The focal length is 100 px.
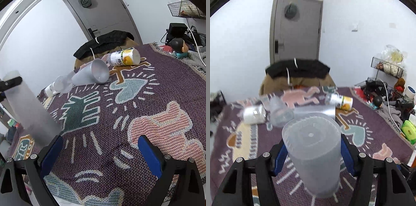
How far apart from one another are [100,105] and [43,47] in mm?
1961

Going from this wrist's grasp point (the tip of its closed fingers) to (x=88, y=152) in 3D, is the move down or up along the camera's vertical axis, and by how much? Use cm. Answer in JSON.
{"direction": "down", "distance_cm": 4.4}

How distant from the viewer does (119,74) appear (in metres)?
0.33

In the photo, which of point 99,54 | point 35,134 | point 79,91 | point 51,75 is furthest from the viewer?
point 51,75

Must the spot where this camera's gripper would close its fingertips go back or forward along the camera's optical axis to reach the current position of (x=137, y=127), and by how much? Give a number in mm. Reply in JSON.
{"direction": "forward", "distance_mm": 27}

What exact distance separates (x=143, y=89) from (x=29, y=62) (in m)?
2.30

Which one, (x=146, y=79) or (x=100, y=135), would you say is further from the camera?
(x=146, y=79)

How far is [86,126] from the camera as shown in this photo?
0.21 metres

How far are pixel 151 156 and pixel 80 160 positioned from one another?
130 millimetres

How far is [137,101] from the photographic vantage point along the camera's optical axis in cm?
20.1

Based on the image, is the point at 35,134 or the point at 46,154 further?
the point at 35,134

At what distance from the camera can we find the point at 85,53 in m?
0.71

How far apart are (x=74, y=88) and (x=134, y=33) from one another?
5.439ft

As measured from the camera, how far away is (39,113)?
0.563ft

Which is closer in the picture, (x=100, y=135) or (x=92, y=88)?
(x=100, y=135)

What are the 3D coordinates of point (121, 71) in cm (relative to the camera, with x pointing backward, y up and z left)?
(-34.4, 11.6, -6.9)

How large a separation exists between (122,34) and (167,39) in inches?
12.84

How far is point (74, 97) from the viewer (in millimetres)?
349

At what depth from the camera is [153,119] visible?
147 mm

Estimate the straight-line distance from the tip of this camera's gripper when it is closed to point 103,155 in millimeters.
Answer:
45

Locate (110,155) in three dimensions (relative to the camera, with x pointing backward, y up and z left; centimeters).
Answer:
(-13.8, -8.3, -1.2)

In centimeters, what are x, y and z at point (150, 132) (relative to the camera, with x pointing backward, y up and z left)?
(-13.4, -4.5, -7.4)

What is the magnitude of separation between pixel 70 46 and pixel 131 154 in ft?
6.11

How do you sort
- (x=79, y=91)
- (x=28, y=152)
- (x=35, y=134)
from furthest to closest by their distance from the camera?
1. (x=79, y=91)
2. (x=28, y=152)
3. (x=35, y=134)

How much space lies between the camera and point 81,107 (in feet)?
0.91

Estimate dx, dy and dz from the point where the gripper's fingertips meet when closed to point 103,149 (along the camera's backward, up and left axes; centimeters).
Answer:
(-2.5, -3.3, -0.4)

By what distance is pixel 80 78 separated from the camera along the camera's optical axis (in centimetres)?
36.0
